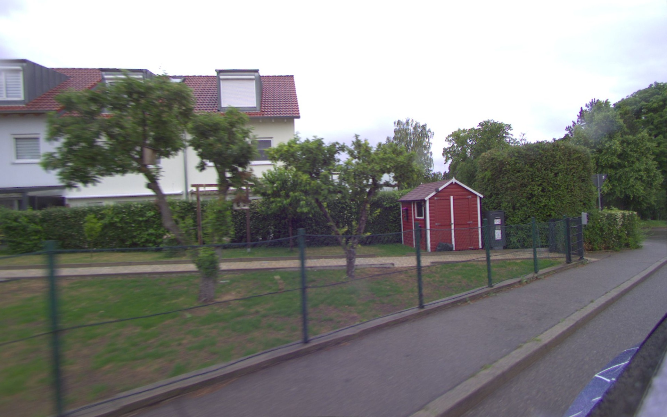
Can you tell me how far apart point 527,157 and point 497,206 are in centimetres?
203

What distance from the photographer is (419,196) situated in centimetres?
1133

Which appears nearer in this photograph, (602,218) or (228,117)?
(228,117)

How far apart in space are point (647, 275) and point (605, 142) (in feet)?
96.5

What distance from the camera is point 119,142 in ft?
17.2

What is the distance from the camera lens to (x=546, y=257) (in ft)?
30.1

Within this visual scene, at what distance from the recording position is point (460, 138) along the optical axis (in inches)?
2751

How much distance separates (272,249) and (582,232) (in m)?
9.32

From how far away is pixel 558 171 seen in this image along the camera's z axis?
36.4 feet

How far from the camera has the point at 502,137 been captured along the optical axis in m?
62.2

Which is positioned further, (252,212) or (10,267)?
(252,212)

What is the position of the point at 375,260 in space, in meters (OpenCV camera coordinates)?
(1.29, 1.50, 9.69)

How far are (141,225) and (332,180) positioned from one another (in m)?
8.31

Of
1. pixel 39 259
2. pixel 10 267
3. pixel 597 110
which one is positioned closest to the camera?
pixel 10 267

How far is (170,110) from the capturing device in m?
5.28

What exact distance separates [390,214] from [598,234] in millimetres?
6875

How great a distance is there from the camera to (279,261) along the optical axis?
9.59m

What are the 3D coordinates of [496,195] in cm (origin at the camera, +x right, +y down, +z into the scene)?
(576, -32, 1188)

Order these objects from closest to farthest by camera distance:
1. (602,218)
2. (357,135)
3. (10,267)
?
(357,135) < (10,267) < (602,218)

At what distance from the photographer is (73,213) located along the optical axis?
1217 centimetres

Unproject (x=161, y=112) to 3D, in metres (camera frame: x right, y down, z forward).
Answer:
(-2.51, -1.32, 5.16)

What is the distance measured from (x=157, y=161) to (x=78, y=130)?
3.55 ft

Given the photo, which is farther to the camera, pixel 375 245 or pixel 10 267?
pixel 375 245
